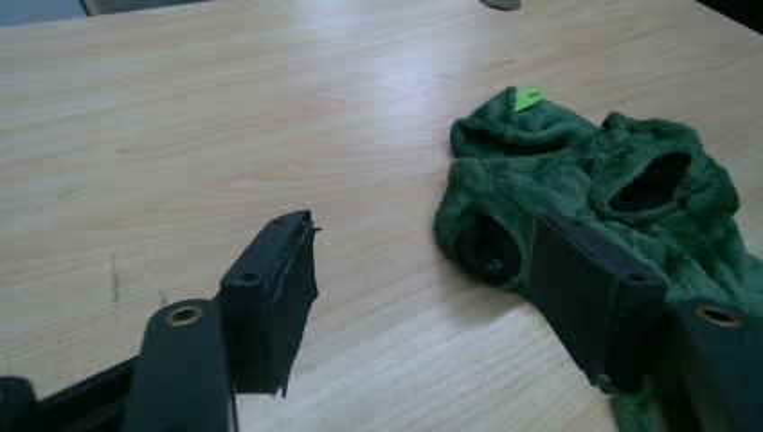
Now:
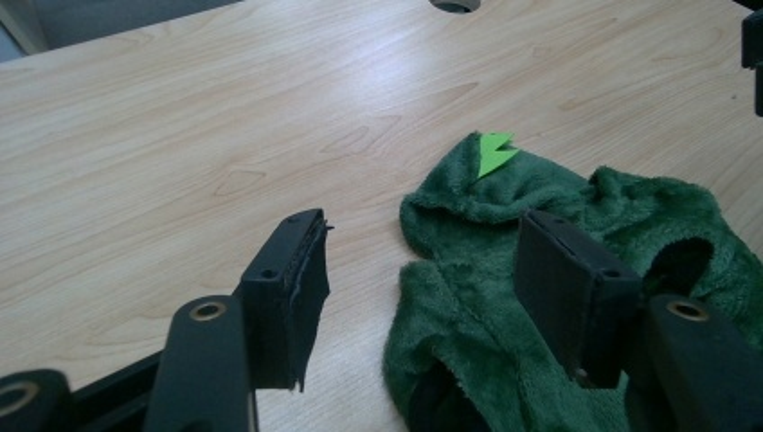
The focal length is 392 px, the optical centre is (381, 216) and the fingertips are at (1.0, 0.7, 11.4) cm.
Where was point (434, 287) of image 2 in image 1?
[476, 174]
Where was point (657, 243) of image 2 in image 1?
[649, 155]
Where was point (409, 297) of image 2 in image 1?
[456, 179]
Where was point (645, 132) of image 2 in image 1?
[652, 107]
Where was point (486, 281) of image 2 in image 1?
[516, 175]
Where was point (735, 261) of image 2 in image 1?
[707, 169]
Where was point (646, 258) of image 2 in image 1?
[641, 164]
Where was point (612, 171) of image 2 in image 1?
[620, 115]
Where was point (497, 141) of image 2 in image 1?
[529, 91]
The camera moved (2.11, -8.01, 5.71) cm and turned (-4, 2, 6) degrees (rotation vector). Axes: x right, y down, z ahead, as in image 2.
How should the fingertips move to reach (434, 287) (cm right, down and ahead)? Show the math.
Match in image 1: (476, 174)
Lens distortion: small
Without the rotation = (476, 174) rotated by (4, -2, -6) degrees = (456, 137)
Shift in y = 137 − 287 = -150 px
Pixels from centre = 137 − 216 = -79 px
Depth = (focal length × move down − pixels from centre × move ahead) / shift = (392 × (-8.01) − (-79) × 5.71) / (-150) = (-3139.92 − (-451.09)) / (-150) = -2688.83 / (-150) = 17.9 cm
Right of the camera = (x − centre x) × depth / focal length = (434 − 381) × 17.9 / 392 = 2.4 cm
Down from the camera = (y − centre y) × depth / focal length = (287 − 216) × 17.9 / 392 = 3.2 cm
Offset = (right, down, depth) − fingertips = (2.4, 3.2, 17.9) − (1.0, 0.7, 11.4) = (1.4, 2.5, 6.5) cm
If I closed now, would that point be between the fingertips? no
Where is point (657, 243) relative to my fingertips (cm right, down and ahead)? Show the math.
Match in image 1: (649, 155)
Lens distortion: small
Without the rotation = (649, 155) rotated by (4, -2, -6) degrees = (624, 101)
Shift in y = 101 − 243 = -142 px
Pixels from centre = 101 − 216 = -115 px
Depth = (focal length × move down − pixels from centre × move ahead) / shift = (392 × (-8.01) − (-115) × 5.71) / (-142) = (-3139.92 − (-656.65)) / (-142) = -2483.27 / (-142) = 17.5 cm
Right of the camera ≈ 12.5 cm
Down from the camera ≈ 1.2 cm
Offset = (right, down, depth) − fingertips = (12.5, 1.2, 17.5) − (1.0, 0.7, 11.4) = (11.5, 0.5, 6.1) cm
If I closed now, would that point be between the fingertips? no
